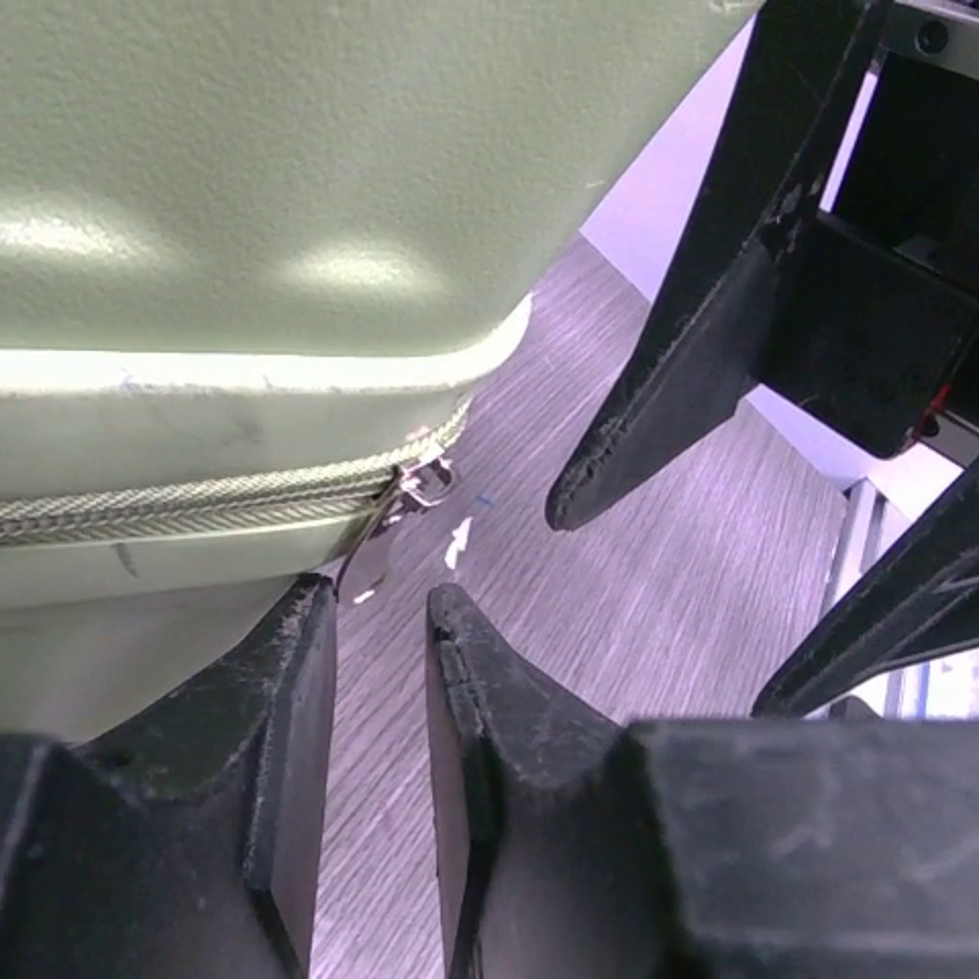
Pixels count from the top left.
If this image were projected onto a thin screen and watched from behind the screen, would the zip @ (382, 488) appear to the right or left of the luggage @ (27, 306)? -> Left
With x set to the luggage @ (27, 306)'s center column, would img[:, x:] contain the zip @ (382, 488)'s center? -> Yes
